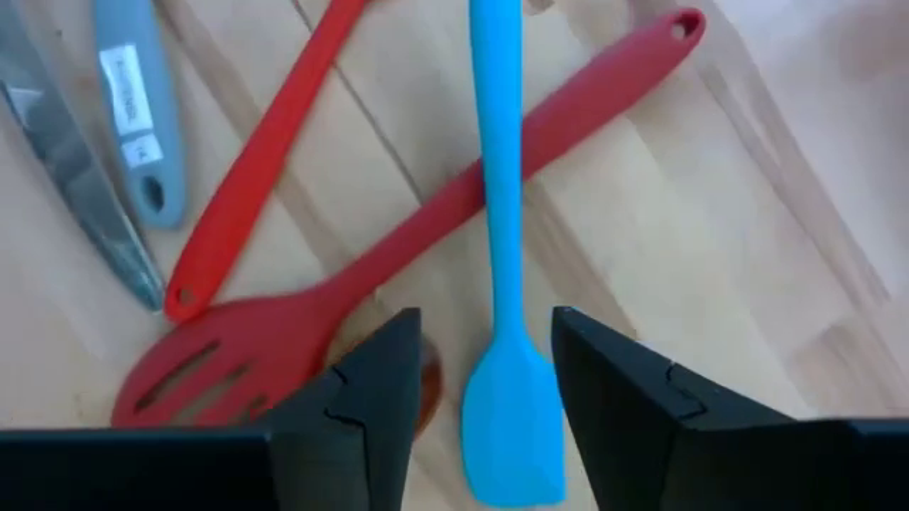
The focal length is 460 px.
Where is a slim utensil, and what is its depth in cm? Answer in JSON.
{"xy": [225, 224], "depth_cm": 16.4}
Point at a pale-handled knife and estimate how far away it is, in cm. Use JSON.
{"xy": [30, 91], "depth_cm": 16.0}
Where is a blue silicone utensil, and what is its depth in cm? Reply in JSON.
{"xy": [137, 85], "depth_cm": 15.4}
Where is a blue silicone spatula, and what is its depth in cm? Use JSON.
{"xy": [513, 447], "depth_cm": 17.5}
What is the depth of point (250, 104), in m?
0.171
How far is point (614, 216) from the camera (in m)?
0.182
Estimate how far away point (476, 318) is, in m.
0.177
